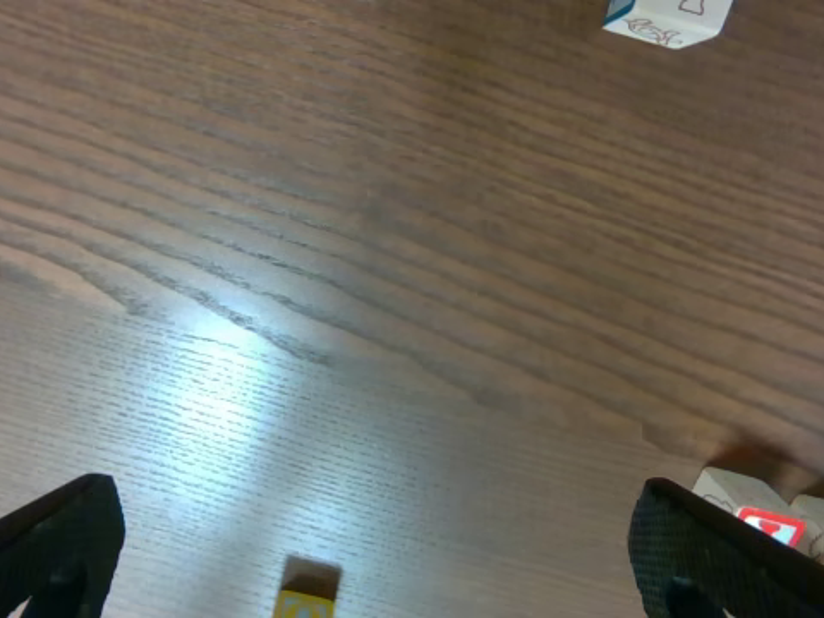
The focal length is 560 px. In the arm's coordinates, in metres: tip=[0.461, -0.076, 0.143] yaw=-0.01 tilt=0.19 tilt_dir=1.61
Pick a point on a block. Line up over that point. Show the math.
Block: at (735, 491)
Where the gripper would land: (372, 292)
Gap right in the picture ~ 0.162 m
Gap up in the picture ~ -0.082 m
Picture right, in the arm's axes = (cos(yaw), sin(yaw)) = (cos(-0.01), sin(-0.01)) = (1.000, -0.010)
Picture up, in the arm's axes = (-sin(yaw), cos(yaw)) = (0.010, 1.000)
Move = gap right * picture right + gap up * picture up = 0.162 * (1.000, -0.010) + (-0.082) * (0.010, 1.000) = (0.161, -0.084) m
New position = tip + move = (0.461, -0.076) + (0.161, -0.084) = (0.622, -0.160) m
Length of the move = sqrt(0.161**2 + (-0.084)**2) = 0.182 m
Already lined up (within 0.02 m)? 0.182 >= 0.02, so no
